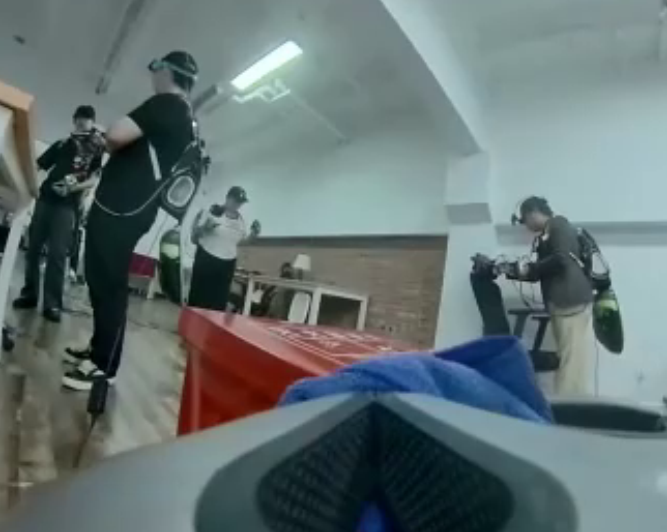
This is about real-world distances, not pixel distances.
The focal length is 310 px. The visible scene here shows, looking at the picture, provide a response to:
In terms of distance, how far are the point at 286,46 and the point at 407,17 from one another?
4.927ft

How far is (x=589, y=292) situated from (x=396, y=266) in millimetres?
1835

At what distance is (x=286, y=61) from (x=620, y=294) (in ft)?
11.585

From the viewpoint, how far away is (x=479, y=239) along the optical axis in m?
2.414

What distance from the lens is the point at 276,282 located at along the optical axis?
3204 millimetres

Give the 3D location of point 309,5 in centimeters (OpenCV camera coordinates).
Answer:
(-29.2, -245.9, 241.5)

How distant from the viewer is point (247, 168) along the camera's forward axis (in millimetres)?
5309

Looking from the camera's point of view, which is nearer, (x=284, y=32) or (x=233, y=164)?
(x=284, y=32)

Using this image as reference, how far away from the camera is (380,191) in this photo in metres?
3.333

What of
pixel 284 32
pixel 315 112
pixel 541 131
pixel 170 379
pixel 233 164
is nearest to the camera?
pixel 170 379

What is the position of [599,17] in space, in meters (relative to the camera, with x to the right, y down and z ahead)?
(2.068, -1.965, 1.500)

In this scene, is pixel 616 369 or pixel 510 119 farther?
pixel 510 119

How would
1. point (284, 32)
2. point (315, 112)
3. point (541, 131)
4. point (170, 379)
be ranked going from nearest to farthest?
point (170, 379), point (541, 131), point (284, 32), point (315, 112)

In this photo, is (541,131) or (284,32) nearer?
(541,131)

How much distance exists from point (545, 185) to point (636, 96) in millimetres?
1133

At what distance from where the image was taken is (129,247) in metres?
1.266

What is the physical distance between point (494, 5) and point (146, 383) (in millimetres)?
3457

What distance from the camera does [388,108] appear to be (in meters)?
3.476

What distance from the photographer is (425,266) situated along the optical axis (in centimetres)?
288.2

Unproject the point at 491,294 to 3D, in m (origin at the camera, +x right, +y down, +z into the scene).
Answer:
(1.155, 0.229, 2.122)

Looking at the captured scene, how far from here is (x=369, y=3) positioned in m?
1.300

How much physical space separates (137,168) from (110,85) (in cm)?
509.0

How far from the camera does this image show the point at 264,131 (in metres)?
4.581
